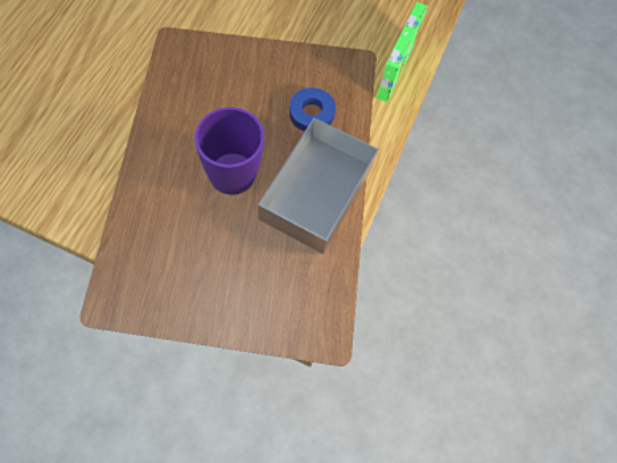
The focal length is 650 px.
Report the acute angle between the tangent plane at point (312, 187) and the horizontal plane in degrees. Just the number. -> 0
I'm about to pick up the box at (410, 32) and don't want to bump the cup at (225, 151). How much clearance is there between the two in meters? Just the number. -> 0.214
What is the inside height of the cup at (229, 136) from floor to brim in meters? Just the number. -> 0.104
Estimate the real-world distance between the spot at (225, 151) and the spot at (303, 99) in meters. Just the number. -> 0.146
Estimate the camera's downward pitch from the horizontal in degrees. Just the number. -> 67
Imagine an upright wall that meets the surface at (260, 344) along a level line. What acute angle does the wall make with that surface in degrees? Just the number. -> 90
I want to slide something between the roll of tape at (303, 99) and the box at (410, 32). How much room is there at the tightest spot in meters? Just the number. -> 0.071
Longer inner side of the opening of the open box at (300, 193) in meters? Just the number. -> 0.156
